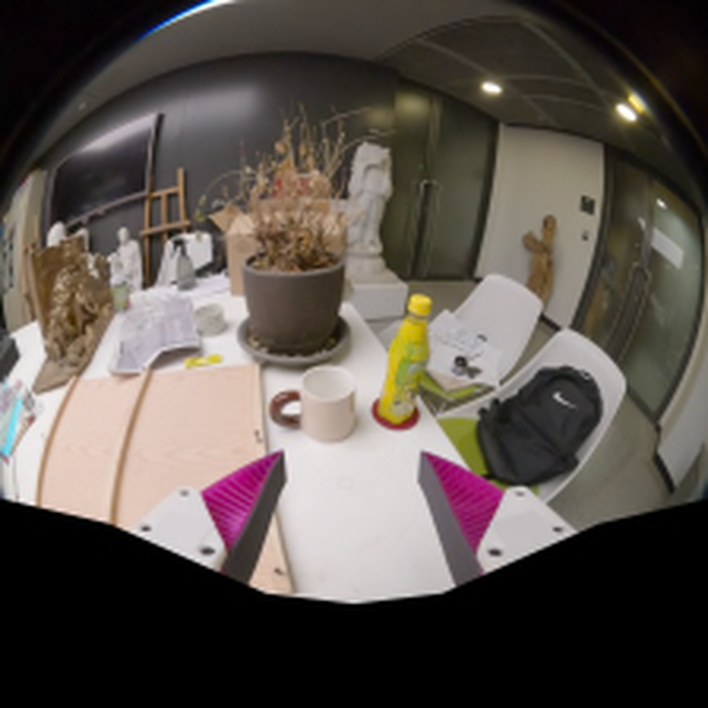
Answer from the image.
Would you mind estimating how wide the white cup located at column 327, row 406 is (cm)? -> 12.5 centimeters.
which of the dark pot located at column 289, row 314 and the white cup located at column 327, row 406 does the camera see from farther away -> The dark pot.
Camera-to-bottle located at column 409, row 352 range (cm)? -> 39.4 centimeters.
